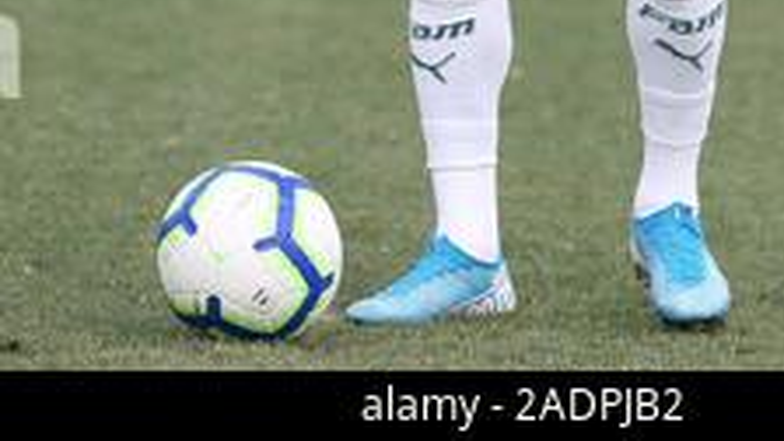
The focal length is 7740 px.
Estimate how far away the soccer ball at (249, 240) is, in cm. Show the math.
Endpoints: (155, 250), (344, 250)
Real span ≈ 27.8 cm
Span in pixels = 344 − 155 = 189 px
Depth = focal length × real span / span in pixels = 7740 × 27.8 / 189 = 1138.5 cm
